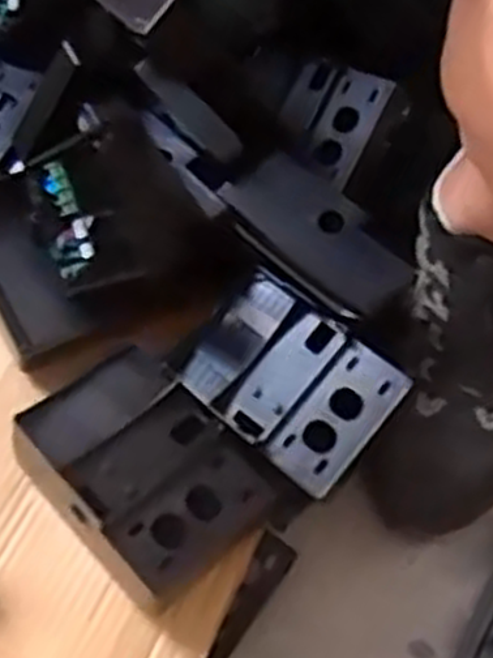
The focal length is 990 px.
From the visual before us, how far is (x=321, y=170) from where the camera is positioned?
24.41 inches

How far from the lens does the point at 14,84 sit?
2.261 ft

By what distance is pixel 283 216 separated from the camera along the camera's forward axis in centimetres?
59.6

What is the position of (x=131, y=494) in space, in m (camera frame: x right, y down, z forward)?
(-0.061, 0.087, 0.533)

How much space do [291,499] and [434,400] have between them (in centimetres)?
11.1

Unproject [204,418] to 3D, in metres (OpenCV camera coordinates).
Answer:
(-0.023, 0.050, 0.559)

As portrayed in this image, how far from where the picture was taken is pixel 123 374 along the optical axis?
568mm

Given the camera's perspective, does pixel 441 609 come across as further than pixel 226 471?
Yes

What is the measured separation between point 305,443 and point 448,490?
115 millimetres

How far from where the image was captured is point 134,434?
21.50 inches

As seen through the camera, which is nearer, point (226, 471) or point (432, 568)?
point (226, 471)

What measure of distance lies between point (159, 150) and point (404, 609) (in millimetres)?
329

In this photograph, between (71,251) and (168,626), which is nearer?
(168,626)

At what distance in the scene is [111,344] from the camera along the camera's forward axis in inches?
23.11

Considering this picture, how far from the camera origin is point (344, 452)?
0.555m

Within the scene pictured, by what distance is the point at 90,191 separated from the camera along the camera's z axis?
592 millimetres

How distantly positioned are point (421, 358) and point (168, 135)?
0.690 feet

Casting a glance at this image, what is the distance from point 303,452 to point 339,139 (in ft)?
0.671

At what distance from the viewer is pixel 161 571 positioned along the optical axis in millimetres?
512

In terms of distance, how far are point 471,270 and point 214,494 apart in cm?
20.2

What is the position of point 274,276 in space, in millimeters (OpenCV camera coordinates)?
(17, -32, 603)
